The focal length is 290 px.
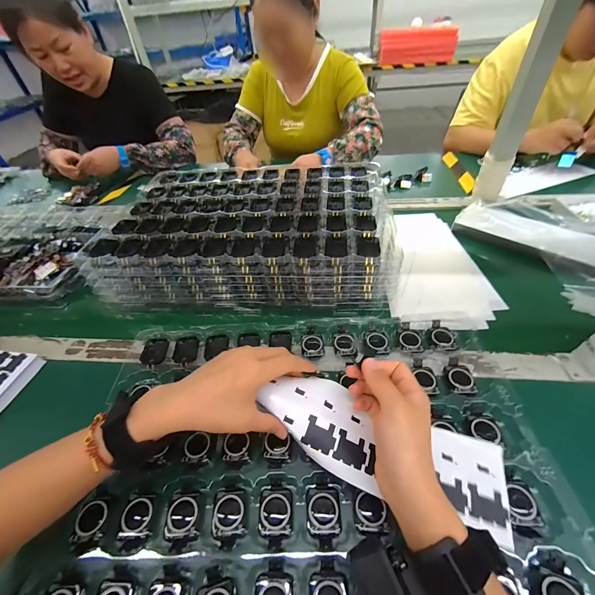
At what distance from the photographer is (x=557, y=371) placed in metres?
0.37

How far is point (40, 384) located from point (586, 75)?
1414 mm

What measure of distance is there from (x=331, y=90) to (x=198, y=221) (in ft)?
2.10

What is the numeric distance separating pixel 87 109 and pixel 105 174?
10.24 inches

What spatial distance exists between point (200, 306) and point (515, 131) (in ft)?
2.22

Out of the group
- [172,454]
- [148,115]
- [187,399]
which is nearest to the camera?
[187,399]

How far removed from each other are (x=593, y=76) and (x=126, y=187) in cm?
140.5

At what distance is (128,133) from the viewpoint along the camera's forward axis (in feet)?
3.49

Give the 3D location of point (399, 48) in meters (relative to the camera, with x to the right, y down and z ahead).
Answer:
(0.732, -1.798, 2.079)

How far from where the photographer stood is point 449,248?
1.881ft

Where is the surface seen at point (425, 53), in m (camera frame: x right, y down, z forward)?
(0.922, -1.761, 2.079)

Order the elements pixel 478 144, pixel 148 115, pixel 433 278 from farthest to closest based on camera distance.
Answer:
pixel 148 115, pixel 478 144, pixel 433 278

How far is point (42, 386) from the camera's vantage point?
0.42 metres

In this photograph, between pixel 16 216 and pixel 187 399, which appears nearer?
pixel 187 399

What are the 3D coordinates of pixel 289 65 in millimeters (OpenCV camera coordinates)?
(-21, -645, 803)

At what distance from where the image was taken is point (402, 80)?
7.322 ft

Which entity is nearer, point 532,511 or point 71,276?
point 532,511

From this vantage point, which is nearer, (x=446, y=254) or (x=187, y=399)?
(x=187, y=399)

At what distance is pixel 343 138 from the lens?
800 millimetres

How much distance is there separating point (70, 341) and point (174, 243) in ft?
0.77

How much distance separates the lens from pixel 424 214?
2.190ft

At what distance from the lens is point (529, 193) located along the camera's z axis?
0.69m

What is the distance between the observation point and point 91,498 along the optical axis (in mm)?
300
